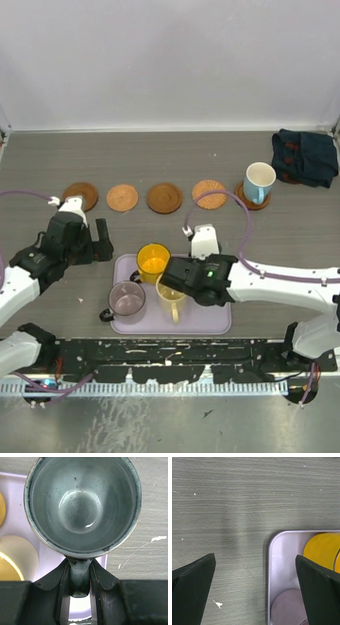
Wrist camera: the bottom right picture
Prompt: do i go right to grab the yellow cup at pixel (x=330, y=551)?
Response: yes

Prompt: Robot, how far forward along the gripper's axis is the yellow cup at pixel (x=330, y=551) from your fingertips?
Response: Roughly 0.03 m ahead of the tips.

